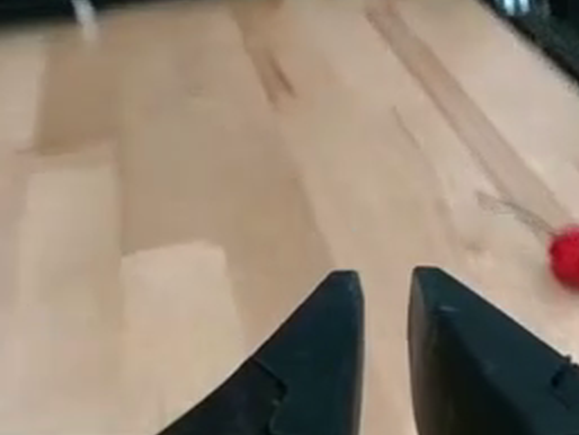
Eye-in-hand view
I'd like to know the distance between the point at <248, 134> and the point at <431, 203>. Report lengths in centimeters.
11.9 centimeters

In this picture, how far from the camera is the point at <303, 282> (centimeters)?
32.1 centimeters

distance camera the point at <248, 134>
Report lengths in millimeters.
420 millimeters

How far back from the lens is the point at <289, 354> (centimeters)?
7.7 centimeters

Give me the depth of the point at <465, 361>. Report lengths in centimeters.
7.6 centimeters

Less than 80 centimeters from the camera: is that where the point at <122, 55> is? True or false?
True

